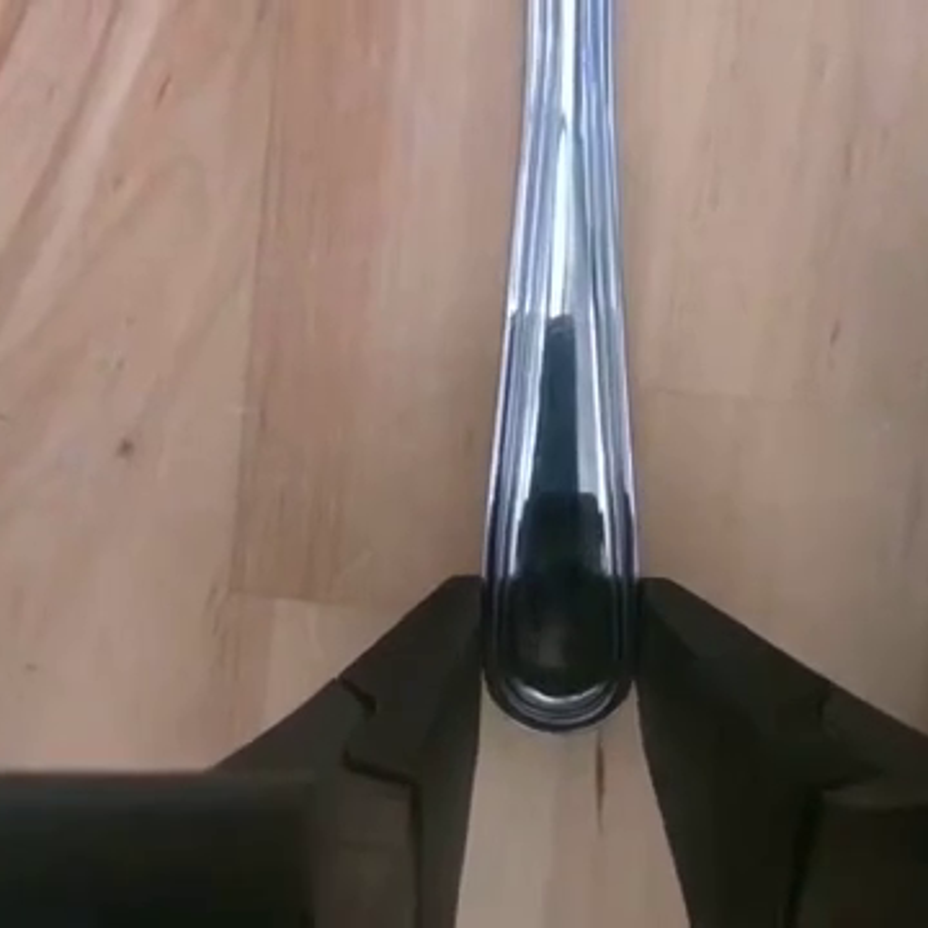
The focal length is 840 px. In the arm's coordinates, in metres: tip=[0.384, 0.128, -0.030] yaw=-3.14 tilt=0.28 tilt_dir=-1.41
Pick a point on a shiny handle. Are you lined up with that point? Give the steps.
Shiny handle: at (560, 619)
Where the gripper would land: (573, 609)
Offset right in the image ≈ -0.002 m
Offset up in the image ≈ 0.003 m
Image right, in the arm's axes = (cos(yaw), sin(yaw)) = (cos(-3.14), sin(-3.14)) = (-1.000, -0.002)
Image up, in the arm's axes = (-sin(yaw), cos(yaw)) = (0.002, -1.000)
Move = offset right · image right + offset up · image up = -0.002 · (-1.000, -0.002) + 0.003 · (0.002, -1.000) = (0.002, -0.003) m
New position = tip + move = (0.384, 0.128) + (0.002, -0.003) = (0.386, 0.125) m
Distance to move = √(0.002² + (-0.003)²) = 0.004 m
Lined up (within 0.02 m)? 0.004 < 0.02, so yes
